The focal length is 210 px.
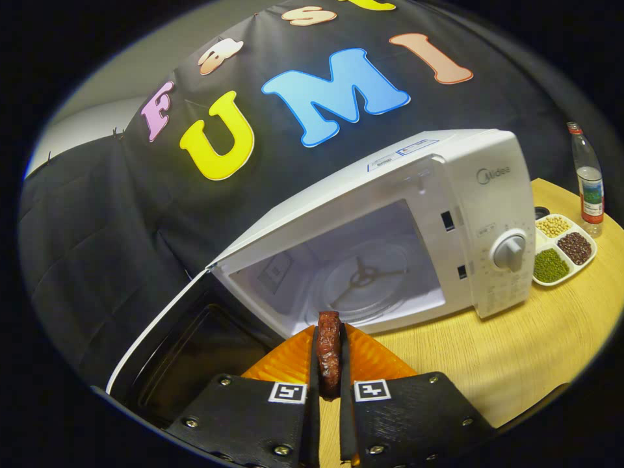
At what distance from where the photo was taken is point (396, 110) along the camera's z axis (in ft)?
1.40

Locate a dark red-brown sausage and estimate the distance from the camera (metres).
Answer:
(329, 351), 0.095 metres

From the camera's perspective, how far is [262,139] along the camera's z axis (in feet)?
1.83

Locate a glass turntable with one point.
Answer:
(362, 279)

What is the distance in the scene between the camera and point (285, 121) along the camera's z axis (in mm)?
519

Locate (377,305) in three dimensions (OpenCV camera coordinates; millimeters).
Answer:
(96, 121, 288)

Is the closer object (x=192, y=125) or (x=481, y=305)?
(x=481, y=305)

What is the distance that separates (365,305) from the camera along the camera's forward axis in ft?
1.00

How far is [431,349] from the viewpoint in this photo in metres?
0.20

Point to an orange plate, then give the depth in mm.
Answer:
[375, 361], 85 mm

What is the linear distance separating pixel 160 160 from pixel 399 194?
949 millimetres

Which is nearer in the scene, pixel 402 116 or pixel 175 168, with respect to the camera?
pixel 402 116

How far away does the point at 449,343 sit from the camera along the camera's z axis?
0.636 ft

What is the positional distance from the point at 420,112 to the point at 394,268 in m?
0.45

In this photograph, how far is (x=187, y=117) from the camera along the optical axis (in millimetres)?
589

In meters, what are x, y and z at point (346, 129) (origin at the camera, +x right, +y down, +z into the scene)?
(0.084, -0.313, 0.488)

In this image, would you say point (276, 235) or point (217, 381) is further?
point (276, 235)

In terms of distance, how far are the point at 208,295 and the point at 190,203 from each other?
61.9cm

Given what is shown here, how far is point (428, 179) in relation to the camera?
0.13 m

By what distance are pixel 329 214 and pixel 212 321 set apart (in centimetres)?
22.4

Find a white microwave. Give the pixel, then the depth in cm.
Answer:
(427, 215), 14.7 cm

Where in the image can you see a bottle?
[588,179]

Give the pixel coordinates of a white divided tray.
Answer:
(561, 250)
